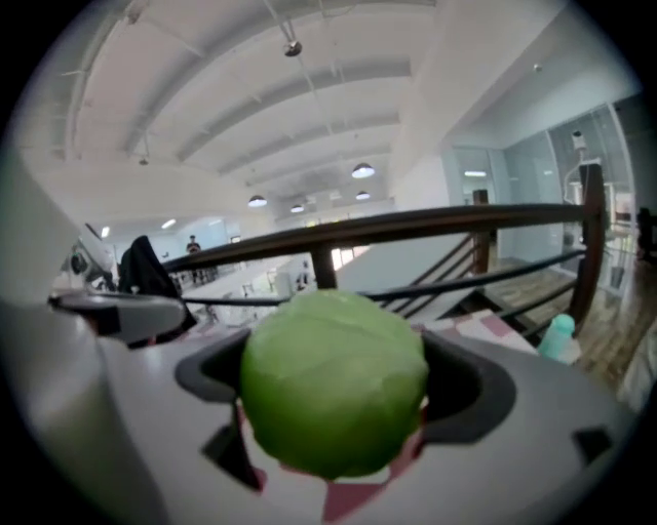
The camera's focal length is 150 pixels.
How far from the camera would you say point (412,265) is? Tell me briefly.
The depth is 1.65 m.

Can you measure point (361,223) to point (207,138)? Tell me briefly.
About 4.29 m apart.

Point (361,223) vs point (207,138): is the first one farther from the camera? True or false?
False.

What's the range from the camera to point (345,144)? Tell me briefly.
Close to 3.86 m.

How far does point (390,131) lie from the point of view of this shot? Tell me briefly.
Depth: 3.28 m.

